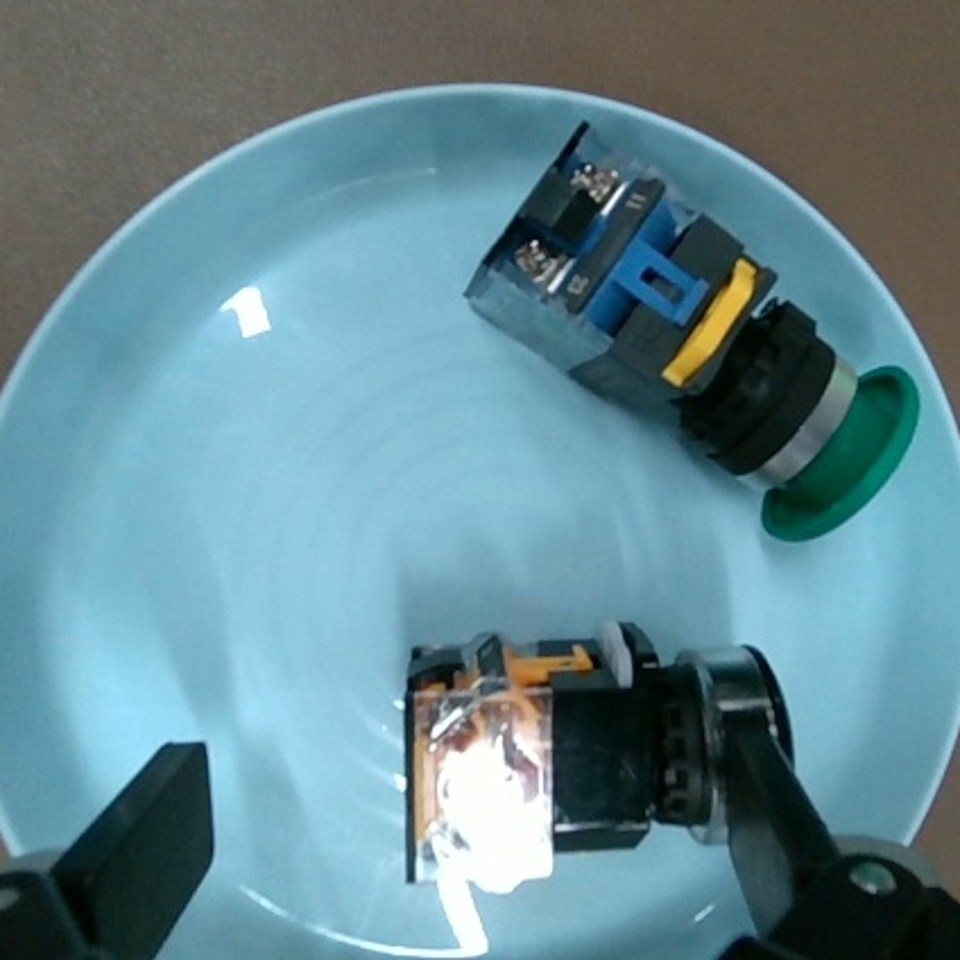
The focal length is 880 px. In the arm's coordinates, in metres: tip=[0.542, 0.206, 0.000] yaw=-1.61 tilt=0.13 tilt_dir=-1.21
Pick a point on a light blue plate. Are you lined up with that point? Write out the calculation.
Light blue plate: at (141, 463)
Where the gripper would land: (475, 758)
Error right in the image ≈ -0.060 m
Error up in the image ≈ 0.057 m
Image right, in the arm's axes = (cos(yaw), sin(yaw)) = (cos(-1.61), sin(-1.61)) = (-0.039, -0.999)
Image up, in the arm's axes = (-sin(yaw), cos(yaw)) = (0.999, -0.039)
Move = error right × image right + error up × image up = -0.060 × (-0.039, -0.999) + 0.057 × (0.999, -0.039) = (0.059, 0.058) m
Target = tip + move = (0.542, 0.206) + (0.059, 0.058) = (0.601, 0.264) m
Length of the move = √(0.059² + 0.058²) = 0.083 m
Lined up (within 0.02 m)? 0.083 ≥ 0.02, so no
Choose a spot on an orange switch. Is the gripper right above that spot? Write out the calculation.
Orange switch: at (558, 764)
Where the gripper would land: (475, 758)
Error right in the image ≈ 0.013 m
Error up in the image ≈ 0.006 m
Image right, in the arm's axes = (cos(yaw), sin(yaw)) = (cos(-1.61), sin(-1.61)) = (-0.039, -0.999)
Image up, in the arm's axes = (-sin(yaw), cos(yaw)) = (0.999, -0.039)
Move = error right × image right + error up × image up = 0.013 × (-0.039, -0.999) + 0.006 × (0.999, -0.039) = (0.005, -0.013) m
Target = tip + move = (0.542, 0.206) + (0.005, -0.013) = (0.547, 0.193) m
Length of the move = √(0.005² + (-0.013)²) = 0.014 m
Lined up (within 0.02 m)? 0.014 < 0.02, so yes
